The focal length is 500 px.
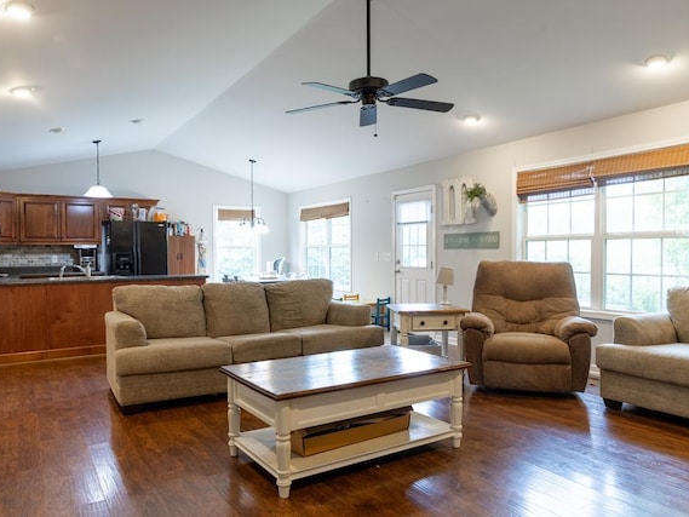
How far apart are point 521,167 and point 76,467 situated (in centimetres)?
477

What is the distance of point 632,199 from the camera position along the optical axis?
4585mm

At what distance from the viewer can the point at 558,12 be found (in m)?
3.29

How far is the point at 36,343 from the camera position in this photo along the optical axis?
517cm

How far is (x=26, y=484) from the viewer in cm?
241

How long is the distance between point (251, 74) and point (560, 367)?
3975 mm

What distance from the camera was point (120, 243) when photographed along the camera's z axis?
752 cm

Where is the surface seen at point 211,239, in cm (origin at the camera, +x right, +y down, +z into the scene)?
(-243, -35, 897)

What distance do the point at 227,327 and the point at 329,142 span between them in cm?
322

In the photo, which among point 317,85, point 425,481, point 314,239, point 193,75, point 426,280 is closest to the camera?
point 425,481

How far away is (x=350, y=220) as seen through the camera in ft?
26.3

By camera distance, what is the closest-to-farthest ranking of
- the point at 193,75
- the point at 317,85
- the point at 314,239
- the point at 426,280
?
the point at 317,85
the point at 193,75
the point at 426,280
the point at 314,239

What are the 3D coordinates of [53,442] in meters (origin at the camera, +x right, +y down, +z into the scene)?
(-1.77, 1.12, 2.98)

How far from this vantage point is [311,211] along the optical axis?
9019mm

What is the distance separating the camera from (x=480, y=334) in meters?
4.05

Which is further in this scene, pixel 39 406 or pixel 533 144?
pixel 533 144

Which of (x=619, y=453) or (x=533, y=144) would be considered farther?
(x=533, y=144)

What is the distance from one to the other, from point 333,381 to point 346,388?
80 millimetres

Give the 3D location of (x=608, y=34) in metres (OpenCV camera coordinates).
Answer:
(1.79, -1.52, 3.42)

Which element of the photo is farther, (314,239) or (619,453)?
(314,239)

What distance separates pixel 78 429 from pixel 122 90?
10.1ft

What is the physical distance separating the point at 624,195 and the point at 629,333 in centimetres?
159

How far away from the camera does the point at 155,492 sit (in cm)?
235
